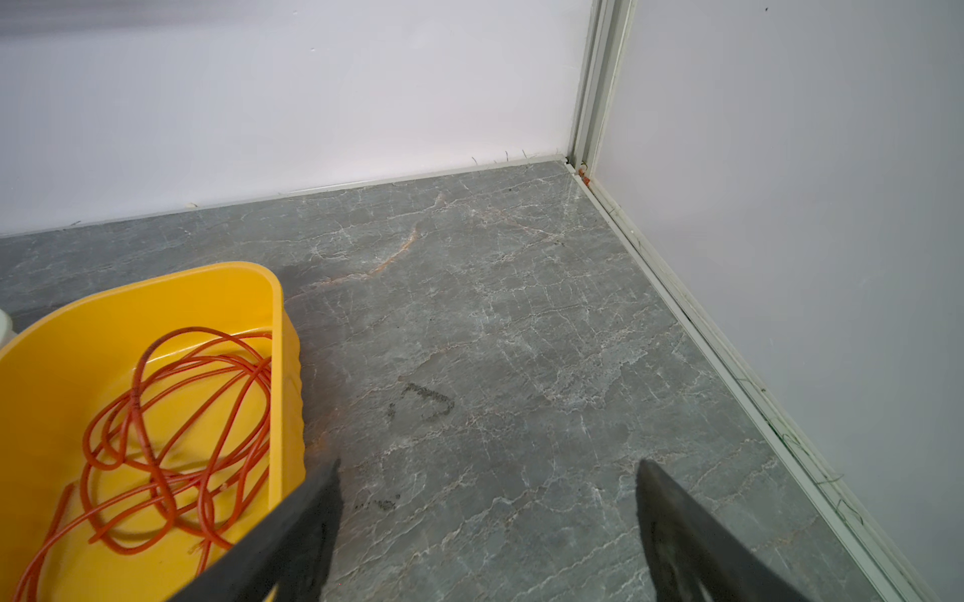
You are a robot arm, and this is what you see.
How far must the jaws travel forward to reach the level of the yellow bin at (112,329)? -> 14.7 centimetres
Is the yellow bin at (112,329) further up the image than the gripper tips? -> yes
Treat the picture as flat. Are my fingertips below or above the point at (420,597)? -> above
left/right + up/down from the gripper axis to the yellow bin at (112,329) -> 26.9 centimetres left / 4.7 centimetres down
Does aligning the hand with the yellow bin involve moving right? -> no
